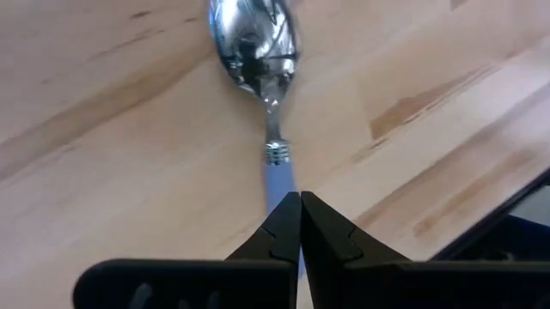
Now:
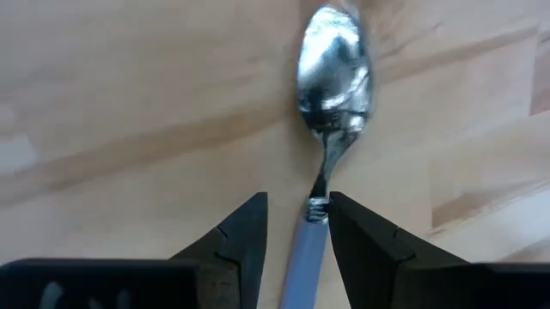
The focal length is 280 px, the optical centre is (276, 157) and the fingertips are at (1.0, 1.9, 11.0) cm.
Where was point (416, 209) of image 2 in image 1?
[354, 125]
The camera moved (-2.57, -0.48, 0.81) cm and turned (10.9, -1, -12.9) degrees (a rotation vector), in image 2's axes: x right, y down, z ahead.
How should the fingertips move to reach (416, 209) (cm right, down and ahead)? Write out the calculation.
Same point in image 1: (354, 125)
Lens distortion: small
Without the rotation = (354, 125) rotated by (-10.9, 1, 12.9) degrees = (359, 197)
Shift in x = 359 − 416 = -57 px
Pixels from centre = 359 − 276 = 83 px
Depth = (focal length × move right − pixels from centre × move ahead) ÷ shift = (280 × (-2.57) − 83 × 0.81) ÷ (-57) = (-719.6 − 67.23) ÷ (-57) = -786.83 ÷ (-57) = 13.8 cm
Right of the camera = (x − centre x) × depth ÷ focal length = (416 − 276) × 13.8 ÷ 280 = 6.9 cm
Down from the camera = (y − centre y) × depth ÷ focal length = (209 − 157) × 13.8 ÷ 280 = 2.6 cm
Offset = (right, down, depth) − fingertips = (6.9, 2.6, 13.8) − (1.0, 1.9, 11.0) = (5.9, 0.7, 2.8) cm
Is that point where the fingertips would close? no
